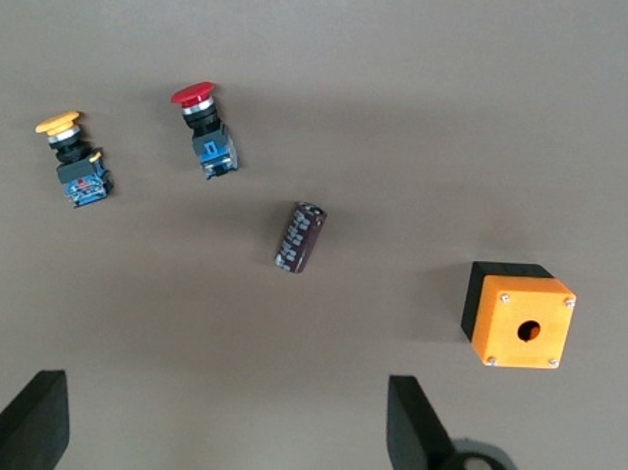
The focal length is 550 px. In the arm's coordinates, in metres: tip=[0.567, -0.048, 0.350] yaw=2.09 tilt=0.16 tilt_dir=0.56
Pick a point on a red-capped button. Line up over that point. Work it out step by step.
Red-capped button: pixel (202, 131)
Spot straight below the gripper: (250, 152)
Error right in the image ≈ -0.041 m
Error up in the image ≈ 0.023 m
Image right, in the arm's axes = (cos(yaw), sin(yaw)) = (cos(2.09), sin(2.09)) = (-0.496, 0.868)
Image up, in the arm's axes = (-sin(yaw), cos(yaw)) = (-0.868, -0.496)
Move = error right × image right + error up × image up = -0.041 × (-0.496, 0.868) + 0.023 × (-0.868, -0.496) = (0.000, -0.047) m
Goal = tip + move = (0.567, -0.048) + (0.000, -0.047) = (0.567, -0.095) m
Distance to move = √(0.000² + (-0.047)²) = 0.047 m
Lined up to begin with (within 0.02 m)? 0.047 ≥ 0.02, so no
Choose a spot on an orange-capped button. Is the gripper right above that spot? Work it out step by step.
Orange-capped button: pixel (72, 161)
Spot straight below the gripper: (250, 152)
Error right in the image ≈ -0.156 m
Error up in the image ≈ -0.002 m
Image right, in the arm's axes = (cos(yaw), sin(yaw)) = (cos(2.09), sin(2.09)) = (-0.496, 0.868)
Image up, in the arm's axes = (-sin(yaw), cos(yaw)) = (-0.868, -0.496)
Move = error right × image right + error up × image up = -0.156 × (-0.496, 0.868) + (-0.002) × (-0.868, -0.496) = (0.079, -0.134) m
Goal = tip + move = (0.567, -0.048) + (0.079, -0.134) = (0.646, -0.182) m
Distance to move = √(0.079² + (-0.134)²) = 0.156 m
Lined up (within 0.02 m)? 0.156 ≥ 0.02, so no
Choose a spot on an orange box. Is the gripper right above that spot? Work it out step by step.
Orange box: pixel (517, 318)
Spot straight below the gripper: (250, 152)
Error right in the image ≈ 0.237 m
Error up in the image ≈ -0.141 m
Image right, in the arm's axes = (cos(yaw), sin(yaw)) = (cos(2.09), sin(2.09)) = (-0.496, 0.868)
Image up, in the arm's axes = (-sin(yaw), cos(yaw)) = (-0.868, -0.496)
Move = error right × image right + error up × image up = 0.237 × (-0.496, 0.868) + (-0.141) × (-0.868, -0.496) = (0.005, 0.276) m
Goal = tip + move = (0.567, -0.048) + (0.005, 0.276) = (0.572, 0.228) m
Distance to move = √(0.005² + 0.276²) = 0.276 m
Lined up (within 0.02 m)? 0.276 ≥ 0.02, so no
